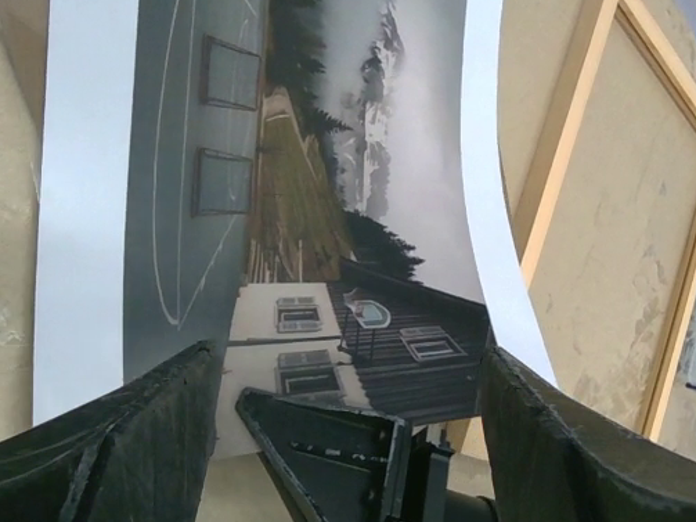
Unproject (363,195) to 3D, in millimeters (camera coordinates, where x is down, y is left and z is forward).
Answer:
(-41, -10, 372)

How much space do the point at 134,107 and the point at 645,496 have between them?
281mm

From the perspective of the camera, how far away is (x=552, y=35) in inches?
18.96

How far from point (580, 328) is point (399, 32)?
33.5 centimetres

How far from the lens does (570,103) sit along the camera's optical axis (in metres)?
0.477

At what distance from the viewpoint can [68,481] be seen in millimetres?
76

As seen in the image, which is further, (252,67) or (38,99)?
(252,67)

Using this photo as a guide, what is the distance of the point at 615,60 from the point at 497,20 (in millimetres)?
179

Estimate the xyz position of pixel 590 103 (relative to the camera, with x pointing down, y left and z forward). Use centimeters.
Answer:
(-14.3, -21.9, 52.4)

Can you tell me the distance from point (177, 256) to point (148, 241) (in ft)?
0.055

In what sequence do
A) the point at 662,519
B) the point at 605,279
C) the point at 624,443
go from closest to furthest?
the point at 662,519 < the point at 624,443 < the point at 605,279

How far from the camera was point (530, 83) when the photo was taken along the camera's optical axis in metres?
0.469

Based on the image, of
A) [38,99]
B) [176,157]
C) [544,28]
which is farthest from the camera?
[544,28]

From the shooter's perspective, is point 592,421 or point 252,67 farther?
point 252,67

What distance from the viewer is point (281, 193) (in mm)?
339

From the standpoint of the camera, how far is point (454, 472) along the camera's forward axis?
0.464m

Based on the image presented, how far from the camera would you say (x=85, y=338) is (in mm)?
287

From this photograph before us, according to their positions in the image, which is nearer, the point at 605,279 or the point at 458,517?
the point at 458,517

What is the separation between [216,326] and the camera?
0.324m

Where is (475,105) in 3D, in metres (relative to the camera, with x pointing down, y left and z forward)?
(-0.113, -0.093, 0.427)

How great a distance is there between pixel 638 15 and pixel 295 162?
0.388m

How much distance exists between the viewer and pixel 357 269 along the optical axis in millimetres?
373

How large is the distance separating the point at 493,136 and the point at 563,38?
13.1cm
